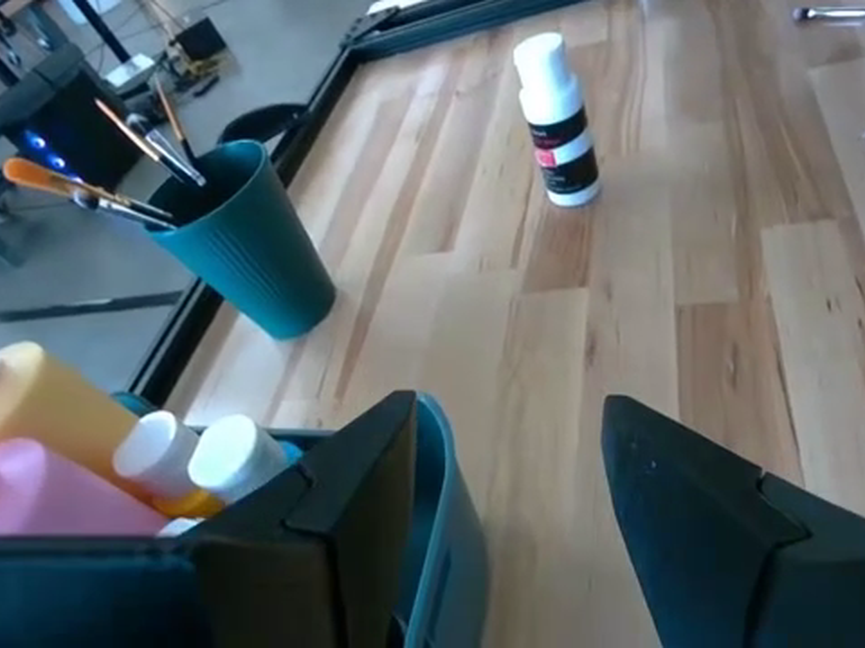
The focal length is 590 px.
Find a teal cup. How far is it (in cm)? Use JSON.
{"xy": [242, 243], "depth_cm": 31.9}
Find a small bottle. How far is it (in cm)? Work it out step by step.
Pixel: (550, 83)
Edges: (533, 36), (581, 204)
Span in the image = √((581 − 533)² + (204 − 36)²) = 175 px
Real span ≈ 10.1 cm
Depth = focal length × real span / span in the image = 590 × 10.1 / 175 = 34.1 cm
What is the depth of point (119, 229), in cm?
272.1
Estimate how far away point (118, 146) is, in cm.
314.8
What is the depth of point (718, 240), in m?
0.310
